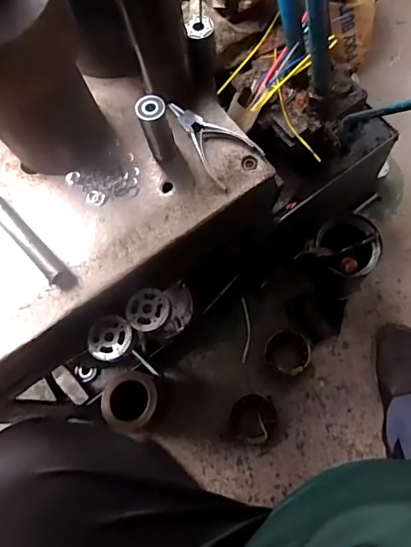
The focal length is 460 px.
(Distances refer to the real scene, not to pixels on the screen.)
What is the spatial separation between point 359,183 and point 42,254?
2.324ft

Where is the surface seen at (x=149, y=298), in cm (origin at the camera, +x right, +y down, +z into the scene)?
(-6.6, 2.7, 58.9)

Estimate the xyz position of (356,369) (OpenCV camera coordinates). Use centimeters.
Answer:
(29.5, 18.3, 89.8)

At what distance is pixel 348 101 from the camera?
2.166ft

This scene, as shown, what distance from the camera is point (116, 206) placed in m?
0.552

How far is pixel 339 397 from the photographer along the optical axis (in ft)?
2.892

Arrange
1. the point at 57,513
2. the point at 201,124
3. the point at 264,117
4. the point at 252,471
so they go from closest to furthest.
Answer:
the point at 57,513 < the point at 201,124 < the point at 264,117 < the point at 252,471

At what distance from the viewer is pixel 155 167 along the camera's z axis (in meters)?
0.556

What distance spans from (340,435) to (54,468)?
0.581 metres

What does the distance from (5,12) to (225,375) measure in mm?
708

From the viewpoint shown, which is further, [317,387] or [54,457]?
[317,387]

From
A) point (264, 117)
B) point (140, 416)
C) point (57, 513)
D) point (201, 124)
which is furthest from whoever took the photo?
point (140, 416)

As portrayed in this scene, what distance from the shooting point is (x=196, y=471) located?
2.871 feet

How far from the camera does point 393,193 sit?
976 millimetres

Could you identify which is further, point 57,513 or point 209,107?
point 209,107

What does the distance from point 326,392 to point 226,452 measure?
0.695ft

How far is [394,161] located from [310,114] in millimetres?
434

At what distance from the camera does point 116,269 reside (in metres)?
0.533

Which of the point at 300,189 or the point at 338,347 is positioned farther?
the point at 338,347

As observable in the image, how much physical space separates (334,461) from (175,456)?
0.934ft

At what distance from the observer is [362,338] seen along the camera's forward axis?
911mm

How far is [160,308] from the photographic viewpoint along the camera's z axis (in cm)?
57.9

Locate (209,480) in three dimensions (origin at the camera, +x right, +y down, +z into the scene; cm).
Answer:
(1.5, 35.3, 87.1)
